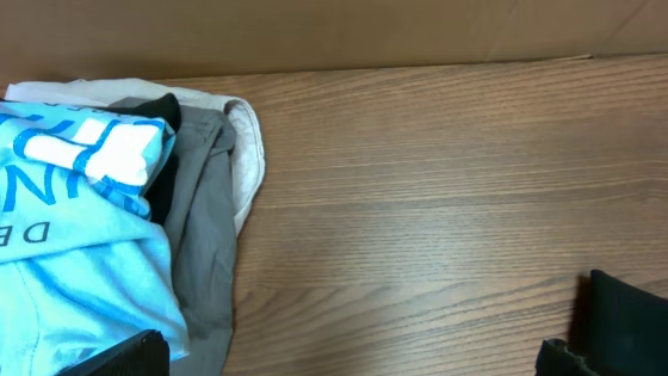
> how far left-right is the black garment at pixel (x=632, y=357) relative to the hand
No need to be exact. Reply in plain English.
Should be 26 cm to the right.
> Along the gripper's forward direction, how far do the fingertips have left to the cloth at pixel (x=88, y=93)? No need to be exact. Reply in plain English.
Roughly 33 cm ahead of the tips.
> Along the tool's pointing axis, how far past the tip is the black garment at pixel (x=632, y=357)? No need to be exact. Reply in plain English.
19 cm ahead.
> How much left-right adjustment before the fingers are lined up with the blue garment at pixel (x=70, y=251)? No need to be exact. Reply in plain English.
It comes to 17 cm to the left.
> How far from the tips of my gripper is the grey garment at pixel (x=200, y=232)? No need to be exact. Reply in plain English.
It measures 28 cm.
> What left-right shift would put the TCP in line with the cloth at pixel (x=88, y=93)? No need to be exact. Reply in plain English.
Close to 27 cm to the left.
> Estimate how much forward motion is left before the fingertips draw level with the blue garment at pixel (x=70, y=251). No need to be exact. Reply in plain English.
I'd say 13 cm.
> The black garment at pixel (x=632, y=357): how far above or below the gripper axis, as the wrist camera sees it? No need to be exact. Reply in plain English.
Move 20 cm down.
